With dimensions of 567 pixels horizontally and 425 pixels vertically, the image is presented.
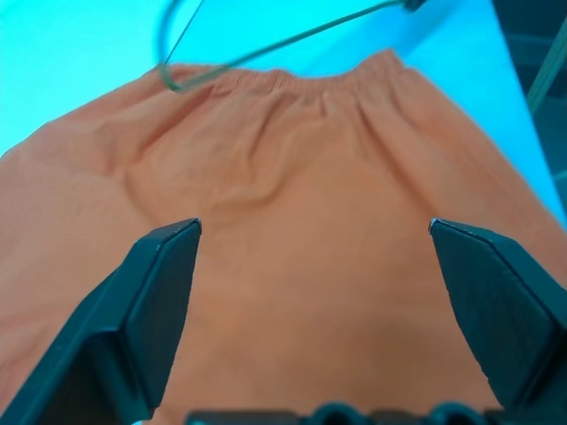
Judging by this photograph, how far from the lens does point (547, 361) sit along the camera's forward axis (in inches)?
2.42

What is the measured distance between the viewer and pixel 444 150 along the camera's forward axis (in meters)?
0.250

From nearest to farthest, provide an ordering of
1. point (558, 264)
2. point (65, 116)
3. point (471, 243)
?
point (471, 243)
point (558, 264)
point (65, 116)

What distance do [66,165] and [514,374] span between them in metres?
0.340

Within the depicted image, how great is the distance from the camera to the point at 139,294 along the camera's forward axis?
6.5 centimetres

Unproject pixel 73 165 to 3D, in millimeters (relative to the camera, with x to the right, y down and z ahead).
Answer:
(-182, -42, 302)

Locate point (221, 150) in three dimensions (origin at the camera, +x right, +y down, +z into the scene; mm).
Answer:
(-51, -53, 292)

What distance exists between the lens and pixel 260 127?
0.299 metres

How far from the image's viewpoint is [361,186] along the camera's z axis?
25.4 centimetres

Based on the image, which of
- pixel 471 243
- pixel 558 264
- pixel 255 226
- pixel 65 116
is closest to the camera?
pixel 471 243

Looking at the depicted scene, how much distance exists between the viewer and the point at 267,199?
0.853ft

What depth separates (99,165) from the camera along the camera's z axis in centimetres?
30.2

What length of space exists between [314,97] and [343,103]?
1.23 inches

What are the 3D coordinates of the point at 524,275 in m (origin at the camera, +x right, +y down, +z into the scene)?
(0.048, 0.012, 0.068)

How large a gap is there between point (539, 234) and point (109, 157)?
12.83 inches

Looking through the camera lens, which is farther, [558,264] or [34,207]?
[34,207]

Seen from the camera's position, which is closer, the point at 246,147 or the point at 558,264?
the point at 558,264

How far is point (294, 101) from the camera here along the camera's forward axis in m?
0.320

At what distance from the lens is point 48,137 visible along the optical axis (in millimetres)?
322

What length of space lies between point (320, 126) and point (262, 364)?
0.631 ft

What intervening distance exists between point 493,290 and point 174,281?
0.071 m

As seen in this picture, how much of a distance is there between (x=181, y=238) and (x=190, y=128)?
0.827 ft

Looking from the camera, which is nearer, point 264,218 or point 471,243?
point 471,243
